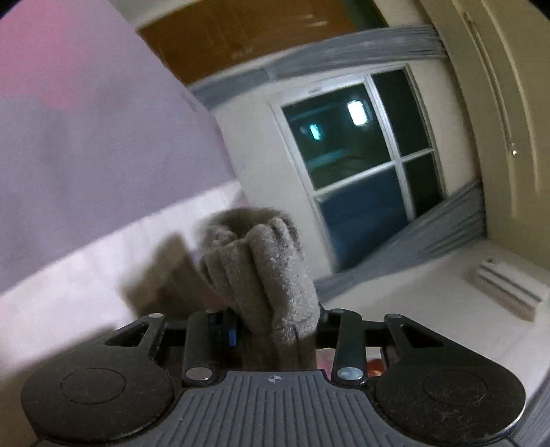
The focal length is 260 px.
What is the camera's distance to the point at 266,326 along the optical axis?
10.4cm

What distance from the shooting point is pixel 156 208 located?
0.199 meters

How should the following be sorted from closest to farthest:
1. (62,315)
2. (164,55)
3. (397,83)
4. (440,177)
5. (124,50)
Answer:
(62,315) → (124,50) → (164,55) → (397,83) → (440,177)

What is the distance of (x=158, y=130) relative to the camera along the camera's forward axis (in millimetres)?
264

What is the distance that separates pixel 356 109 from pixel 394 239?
3.857ft

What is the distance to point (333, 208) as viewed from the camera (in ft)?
6.815

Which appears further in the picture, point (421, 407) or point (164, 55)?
point (164, 55)

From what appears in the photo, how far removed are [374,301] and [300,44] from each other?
7.807ft

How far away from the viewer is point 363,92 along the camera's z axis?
1.804 metres

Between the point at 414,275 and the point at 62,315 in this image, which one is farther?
the point at 414,275

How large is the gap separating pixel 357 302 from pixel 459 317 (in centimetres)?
99.4

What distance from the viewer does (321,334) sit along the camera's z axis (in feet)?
0.335

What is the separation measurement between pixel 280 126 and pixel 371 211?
106.6 cm

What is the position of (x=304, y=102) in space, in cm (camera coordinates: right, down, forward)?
(22.5, -106.4, 178.8)

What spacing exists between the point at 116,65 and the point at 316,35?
6.712 feet

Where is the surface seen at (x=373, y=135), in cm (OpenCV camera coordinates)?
(83.8, -87.9, 193.7)

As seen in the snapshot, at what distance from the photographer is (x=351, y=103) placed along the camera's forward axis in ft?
5.999

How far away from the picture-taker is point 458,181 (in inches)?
83.14

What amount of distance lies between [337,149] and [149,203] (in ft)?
6.507

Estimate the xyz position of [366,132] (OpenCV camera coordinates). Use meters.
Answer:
(0.764, -0.894, 1.922)

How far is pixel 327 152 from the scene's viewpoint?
1937 mm

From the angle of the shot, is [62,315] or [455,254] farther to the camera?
[455,254]

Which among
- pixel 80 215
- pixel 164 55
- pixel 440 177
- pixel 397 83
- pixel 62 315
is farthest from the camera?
pixel 440 177
